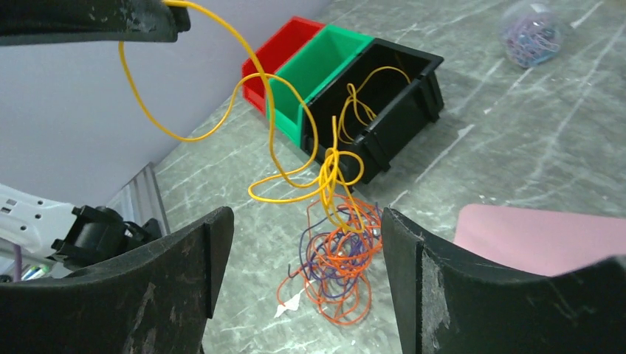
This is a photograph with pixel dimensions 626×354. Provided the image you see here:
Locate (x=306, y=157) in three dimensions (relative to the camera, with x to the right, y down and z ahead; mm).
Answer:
(-19, -28, 497)

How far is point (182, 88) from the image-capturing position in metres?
0.692

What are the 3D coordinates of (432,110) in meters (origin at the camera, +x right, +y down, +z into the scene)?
(0.138, -0.080, 0.389)

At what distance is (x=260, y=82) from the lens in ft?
2.072

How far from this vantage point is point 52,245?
15.45 inches

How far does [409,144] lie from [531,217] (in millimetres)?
164

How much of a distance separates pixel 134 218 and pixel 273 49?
43.5cm

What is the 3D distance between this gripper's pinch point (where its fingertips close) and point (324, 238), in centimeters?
25.3

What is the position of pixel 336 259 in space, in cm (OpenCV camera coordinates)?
(2.0, 9.5, 36.4)

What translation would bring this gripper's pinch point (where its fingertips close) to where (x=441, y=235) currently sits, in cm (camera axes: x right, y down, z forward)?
(13.3, 4.4, 18.2)

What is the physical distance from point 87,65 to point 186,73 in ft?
0.571

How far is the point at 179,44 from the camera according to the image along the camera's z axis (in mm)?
647

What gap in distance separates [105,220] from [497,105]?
53.8 centimetres

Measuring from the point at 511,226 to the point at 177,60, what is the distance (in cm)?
66.1

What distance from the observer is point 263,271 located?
41.8 centimetres

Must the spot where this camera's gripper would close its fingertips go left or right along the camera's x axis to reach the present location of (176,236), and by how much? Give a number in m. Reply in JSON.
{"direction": "left", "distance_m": 0.040}

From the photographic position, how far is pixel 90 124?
63.8 centimetres

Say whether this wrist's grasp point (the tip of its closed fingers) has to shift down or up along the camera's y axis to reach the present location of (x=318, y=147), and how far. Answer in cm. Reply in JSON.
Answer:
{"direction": "up", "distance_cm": 5.6}

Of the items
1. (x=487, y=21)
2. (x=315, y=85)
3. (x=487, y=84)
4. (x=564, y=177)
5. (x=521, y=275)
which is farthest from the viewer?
(x=315, y=85)

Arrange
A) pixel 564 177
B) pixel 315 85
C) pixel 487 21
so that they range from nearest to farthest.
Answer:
pixel 564 177
pixel 487 21
pixel 315 85

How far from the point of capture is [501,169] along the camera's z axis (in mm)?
337

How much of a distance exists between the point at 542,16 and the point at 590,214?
0.742ft

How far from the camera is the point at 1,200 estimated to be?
0.369 metres

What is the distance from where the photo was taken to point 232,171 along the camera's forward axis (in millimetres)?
572

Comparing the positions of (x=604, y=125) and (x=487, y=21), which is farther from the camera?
(x=487, y=21)

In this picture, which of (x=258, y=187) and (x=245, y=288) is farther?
(x=258, y=187)

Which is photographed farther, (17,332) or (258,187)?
(258,187)
